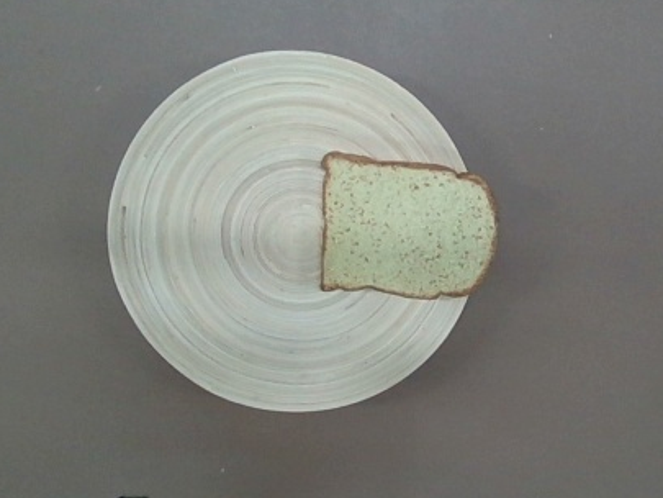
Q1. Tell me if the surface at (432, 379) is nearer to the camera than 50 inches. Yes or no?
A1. Yes

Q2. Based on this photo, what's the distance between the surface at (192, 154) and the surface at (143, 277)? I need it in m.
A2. 0.110 meters

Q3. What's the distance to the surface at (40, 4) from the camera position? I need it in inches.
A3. 20.5 inches

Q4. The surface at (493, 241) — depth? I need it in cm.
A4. 49.5 centimeters

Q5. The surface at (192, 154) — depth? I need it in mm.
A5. 525 millimeters

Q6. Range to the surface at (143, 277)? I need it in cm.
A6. 53.8 centimeters

